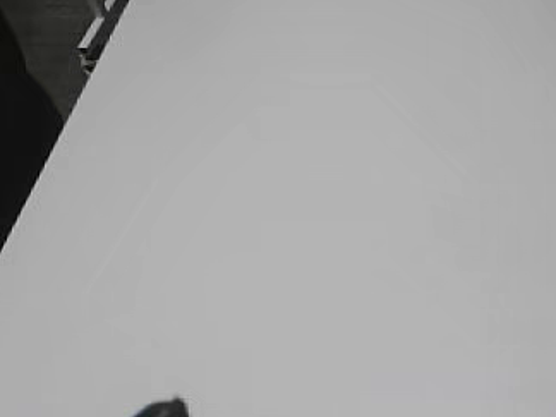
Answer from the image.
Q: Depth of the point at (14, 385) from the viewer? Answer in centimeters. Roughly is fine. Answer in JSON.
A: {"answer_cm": 40}
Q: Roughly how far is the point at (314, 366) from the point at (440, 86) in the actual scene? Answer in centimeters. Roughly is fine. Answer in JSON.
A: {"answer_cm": 19}
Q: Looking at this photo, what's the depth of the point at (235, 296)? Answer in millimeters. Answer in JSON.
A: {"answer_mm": 410}
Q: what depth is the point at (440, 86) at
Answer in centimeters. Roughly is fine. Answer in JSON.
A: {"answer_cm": 48}
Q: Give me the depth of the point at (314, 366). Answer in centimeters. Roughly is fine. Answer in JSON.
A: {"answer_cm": 38}
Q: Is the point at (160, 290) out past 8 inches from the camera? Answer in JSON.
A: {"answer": true}
